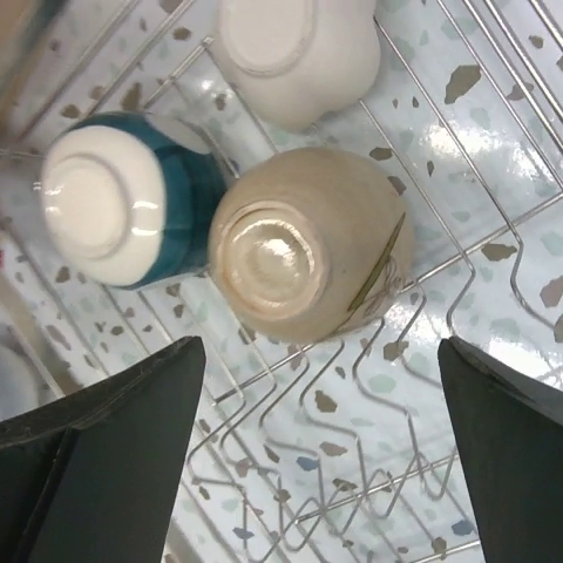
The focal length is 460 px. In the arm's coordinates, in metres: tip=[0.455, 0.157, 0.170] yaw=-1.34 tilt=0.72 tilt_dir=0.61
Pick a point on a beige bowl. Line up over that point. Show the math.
Beige bowl: pixel (312, 241)
Spot straight below the gripper: (375, 289)
Offset right in the picture ≈ -0.026 m
Offset up in the picture ≈ 0.025 m
Picture right, in the arm's axes = (cos(yaw), sin(yaw)) = (cos(-1.34), sin(-1.34)) = (0.229, -0.973)
Picture up, in the arm's axes = (-sin(yaw), cos(yaw)) = (0.973, 0.229)
Move = offset right * picture right + offset up * picture up = -0.026 * (0.229, -0.973) + 0.025 * (0.973, 0.229) = (0.018, 0.031) m
Target = tip + move = (0.455, 0.157) + (0.018, 0.031) = (0.473, 0.188) m
Length of the move = sqrt(0.018^2 + 0.031^2) = 0.036 m
Lined up before moving (within 0.02 m)? 0.036 >= 0.02, so no
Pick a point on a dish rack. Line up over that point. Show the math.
Dish rack: pixel (510, 120)
Spot straight below the gripper: (375, 289)
Offset right in the picture ≈ 0.061 m
Offset up in the picture ≈ 0.087 m
Picture right, in the arm's axes = (cos(yaw), sin(yaw)) = (cos(-1.34), sin(-1.34)) = (0.229, -0.973)
Picture up, in the arm's axes = (-sin(yaw), cos(yaw)) = (0.973, 0.229)
Move = offset right * picture right + offset up * picture up = 0.061 * (0.229, -0.973) + 0.087 * (0.973, 0.229) = (0.099, -0.039) m
Target = tip + move = (0.455, 0.157) + (0.099, -0.039) = (0.554, 0.118) m
Length of the move = sqrt(0.099^2 + (-0.039)^2) = 0.106 m
Lined up before moving (within 0.02 m)? 0.106 >= 0.02, so no
